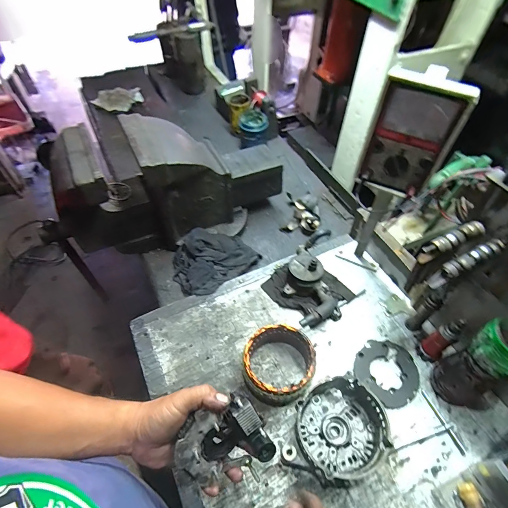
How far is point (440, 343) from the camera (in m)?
0.562
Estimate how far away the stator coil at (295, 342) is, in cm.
57.9
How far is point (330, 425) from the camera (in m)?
0.472
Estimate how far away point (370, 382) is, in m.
0.598
